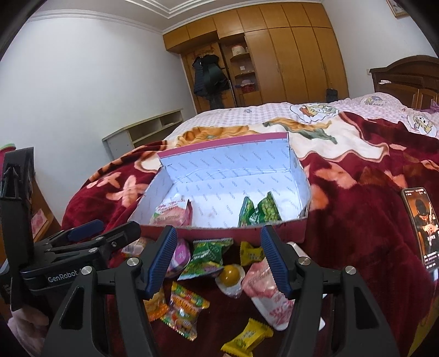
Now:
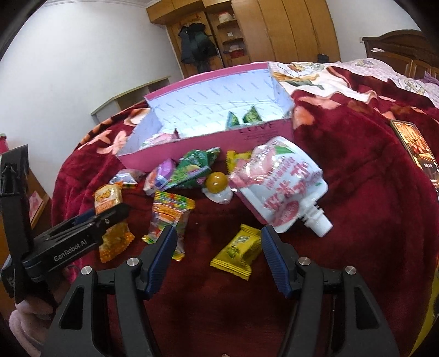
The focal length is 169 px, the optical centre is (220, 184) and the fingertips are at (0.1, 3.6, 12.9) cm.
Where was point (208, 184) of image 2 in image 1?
[221, 277]
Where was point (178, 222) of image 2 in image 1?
[194, 316]
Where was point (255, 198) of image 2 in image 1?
[263, 307]
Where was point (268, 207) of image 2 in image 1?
[273, 315]
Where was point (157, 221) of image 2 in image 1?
[174, 310]
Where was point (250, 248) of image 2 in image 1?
[254, 341]
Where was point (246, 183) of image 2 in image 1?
[257, 294]
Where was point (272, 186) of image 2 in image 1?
[279, 300]
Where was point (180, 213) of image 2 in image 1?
[196, 311]
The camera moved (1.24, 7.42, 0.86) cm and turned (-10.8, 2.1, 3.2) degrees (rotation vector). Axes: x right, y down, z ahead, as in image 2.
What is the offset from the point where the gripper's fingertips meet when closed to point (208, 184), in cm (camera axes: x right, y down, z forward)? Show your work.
Match in image 1: (221, 277)
Lens distortion: too large to triangulate
Depth by eye ≈ 18.5 cm
Right of the camera = (x - centre x) × depth / focal length = (208 - 220) × 18.5 / 169 = -1.3 cm
Down from the camera = (y - centre y) × depth / focal length = (184 - 184) × 18.5 / 169 = 0.0 cm
From the fingertips = (right, down, depth) - fingertips = (-1.3, 0.0, 18.5) - (0.1, 3.6, 12.9) = (-1.4, -3.6, 5.6) cm
Between the fingers? no
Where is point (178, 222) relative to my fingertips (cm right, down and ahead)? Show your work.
Match in image 1: (194, 316)
Lens distortion: too large to triangulate
Depth by eye ≈ 14.3 cm
Right of the camera ≈ -3.7 cm
Down from the camera ≈ 3.3 cm
From the fingertips = (right, down, depth) - fingertips = (-3.7, 3.3, 14.3) - (0.1, 3.6, 12.9) = (-3.8, -0.3, 1.4) cm
Between the fingers? maybe
